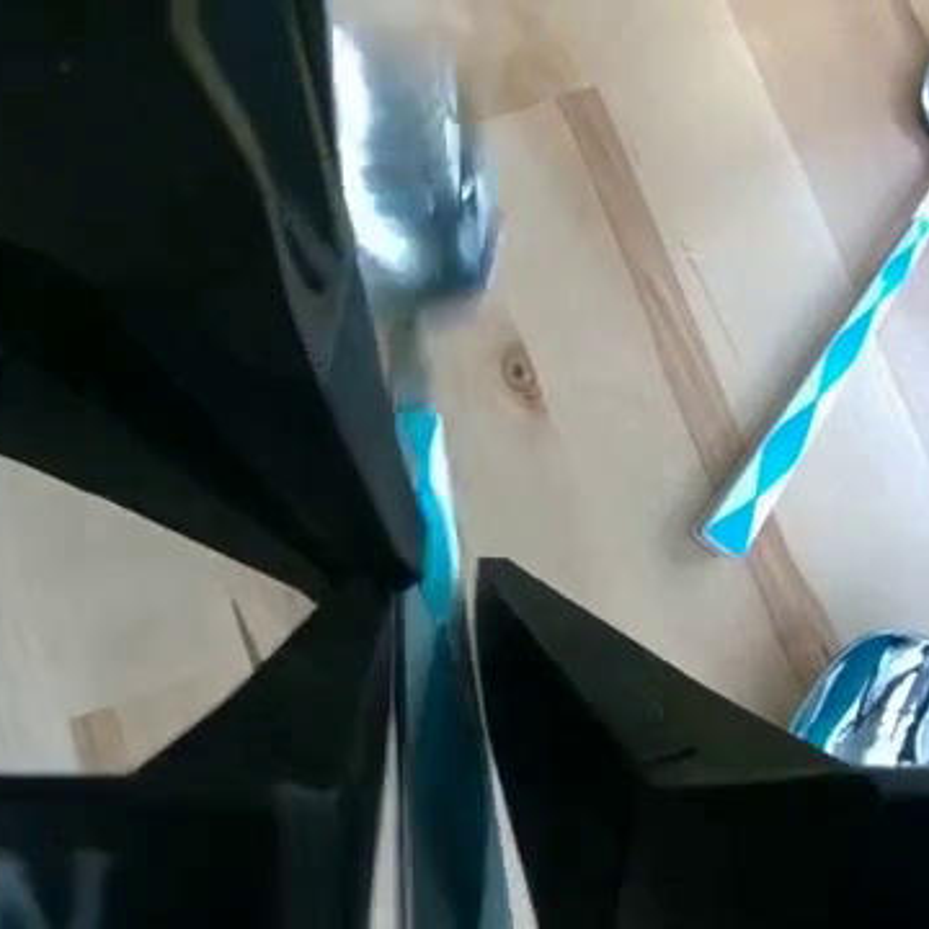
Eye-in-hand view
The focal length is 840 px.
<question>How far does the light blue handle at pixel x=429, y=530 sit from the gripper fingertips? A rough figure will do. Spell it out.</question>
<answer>One centimetre</answer>
